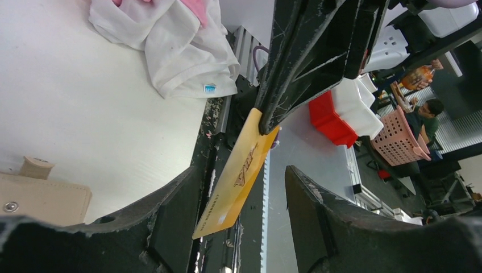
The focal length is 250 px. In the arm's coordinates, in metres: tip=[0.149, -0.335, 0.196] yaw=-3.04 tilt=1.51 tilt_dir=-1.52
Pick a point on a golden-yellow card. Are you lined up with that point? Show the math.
Golden-yellow card: at (239, 170)
Spot straight below the gripper: (232, 172)
Offset right in the image ≈ 0.004 m
Offset up in the image ≈ 0.003 m
Image right, in the arm's axes = (cos(yaw), sin(yaw)) = (cos(-3.04), sin(-3.04)) = (-0.995, -0.101)
Image up, in the arm's axes = (-sin(yaw), cos(yaw)) = (0.101, -0.995)
Move = offset right × image right + offset up × image up = 0.004 × (-0.995, -0.101) + 0.003 × (0.101, -0.995) = (-0.004, -0.003) m
New position = tip + move = (0.149, -0.335) + (-0.004, -0.003) = (0.145, -0.338) m
Distance to move = √((-0.004)² + (-0.003)²) = 0.005 m
Lined up (within 0.02 m)? 0.005 < 0.02, so yes
